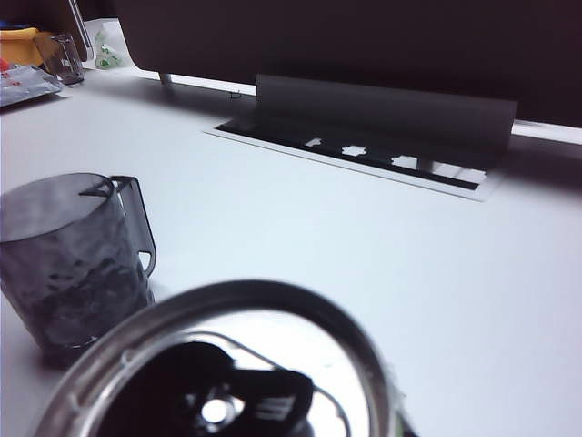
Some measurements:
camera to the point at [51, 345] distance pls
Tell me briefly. Depth: 0.242m.
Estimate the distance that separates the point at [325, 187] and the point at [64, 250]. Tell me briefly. 0.255m
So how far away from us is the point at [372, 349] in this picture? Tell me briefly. 0.249m or so.
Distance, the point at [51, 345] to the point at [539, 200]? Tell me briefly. Estimated: 0.379m.
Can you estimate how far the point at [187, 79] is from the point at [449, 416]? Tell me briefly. Best guess: 0.775m.
